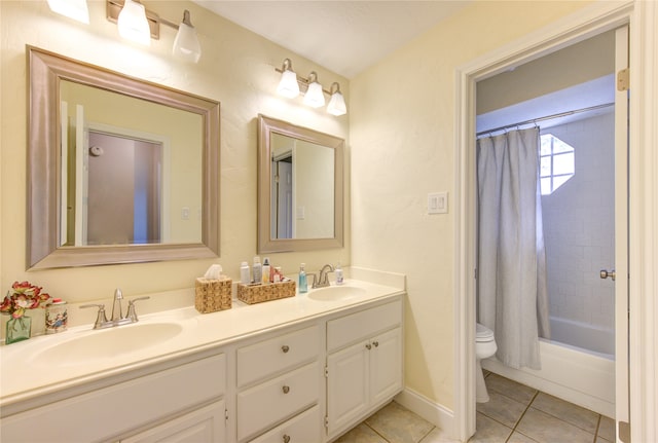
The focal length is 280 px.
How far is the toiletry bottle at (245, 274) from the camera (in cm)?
153.8
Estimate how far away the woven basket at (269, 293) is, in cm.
151.4
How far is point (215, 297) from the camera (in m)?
1.346
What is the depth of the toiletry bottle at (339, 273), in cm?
193.1
